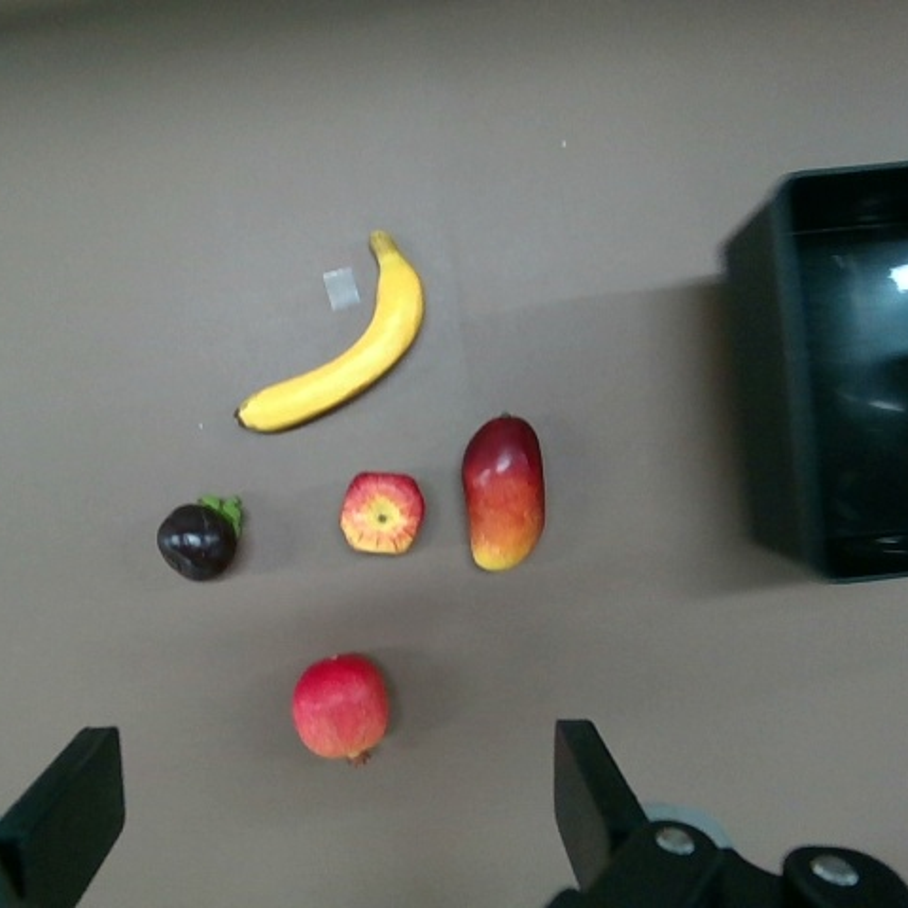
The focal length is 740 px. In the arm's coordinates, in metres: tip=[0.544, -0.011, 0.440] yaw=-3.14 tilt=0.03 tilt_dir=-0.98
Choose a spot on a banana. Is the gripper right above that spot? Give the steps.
Banana: pixel (294, 401)
Spot straight below the gripper: (386, 512)
Error right in the picture ≈ -0.071 m
Error up in the picture ≈ 0.085 m
Picture right, in the arm's axes = (cos(yaw), sin(yaw)) = (cos(-3.14), sin(-3.14)) = (-1.000, -0.002)
Picture up, in the arm's axes = (-sin(yaw), cos(yaw)) = (0.002, -1.000)
Move = error right × picture right + error up × picture up = -0.071 × (-1.000, -0.002) + 0.085 × (0.002, -1.000) = (0.071, -0.085) m
Goal = tip + move = (0.544, -0.011) + (0.071, -0.085) = (0.615, -0.096) m
Distance to move = √(0.071² + (-0.085)²) = 0.111 m
Lined up (within 0.02 m)? 0.111 ≥ 0.02, so no
